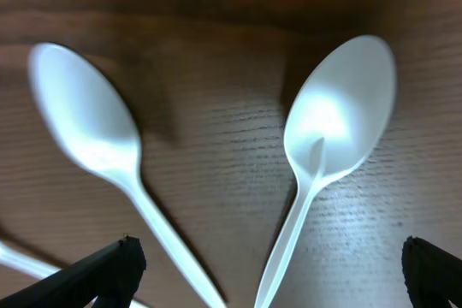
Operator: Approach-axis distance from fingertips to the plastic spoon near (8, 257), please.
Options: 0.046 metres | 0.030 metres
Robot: 0.046 metres
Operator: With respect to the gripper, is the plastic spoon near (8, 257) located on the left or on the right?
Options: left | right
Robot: left
